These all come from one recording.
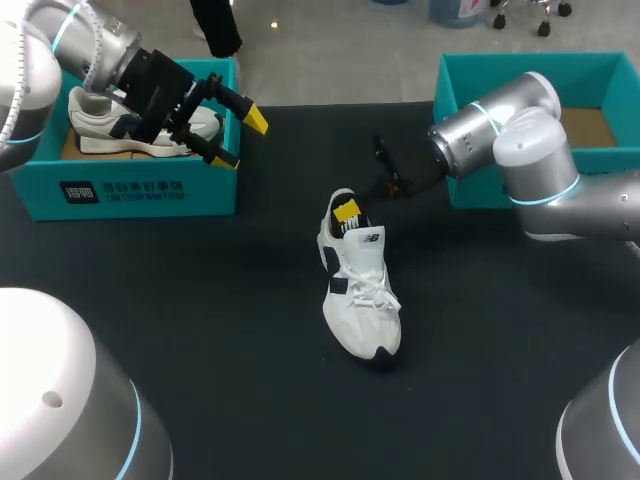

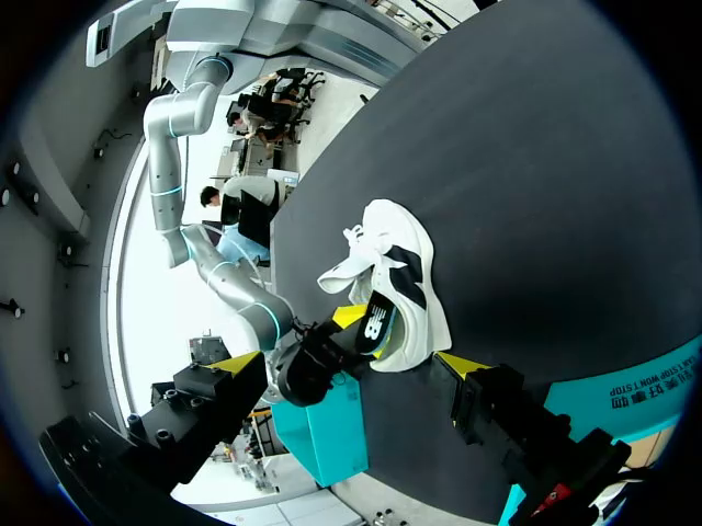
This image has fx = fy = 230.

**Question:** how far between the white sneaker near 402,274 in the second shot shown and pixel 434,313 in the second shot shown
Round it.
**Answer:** 0.08 meters

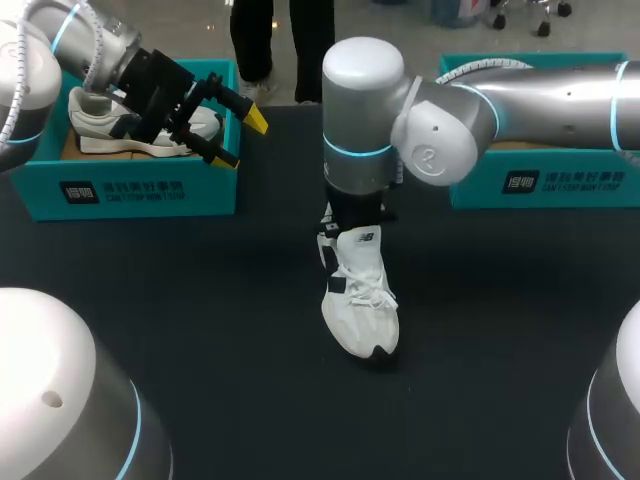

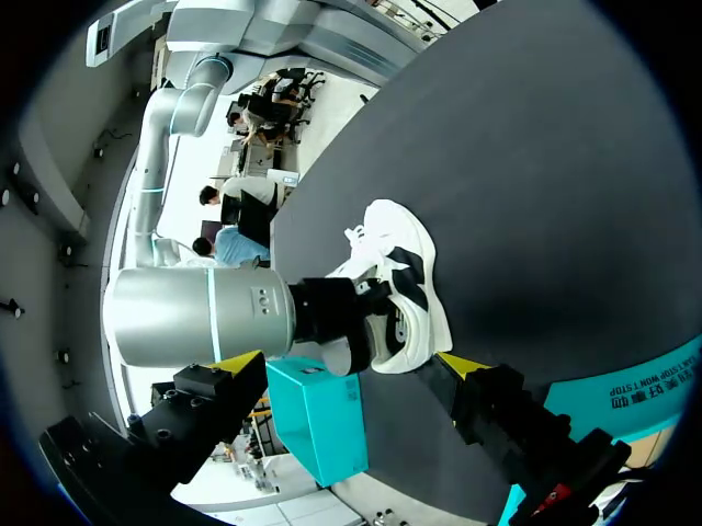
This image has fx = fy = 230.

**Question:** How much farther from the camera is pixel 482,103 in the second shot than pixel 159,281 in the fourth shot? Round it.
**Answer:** 0.11 meters

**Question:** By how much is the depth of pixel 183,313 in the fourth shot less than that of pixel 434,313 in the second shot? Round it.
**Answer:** 0.18 meters

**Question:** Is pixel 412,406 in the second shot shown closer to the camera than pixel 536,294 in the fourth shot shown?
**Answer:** No

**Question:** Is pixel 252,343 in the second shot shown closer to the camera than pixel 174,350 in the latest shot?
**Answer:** No

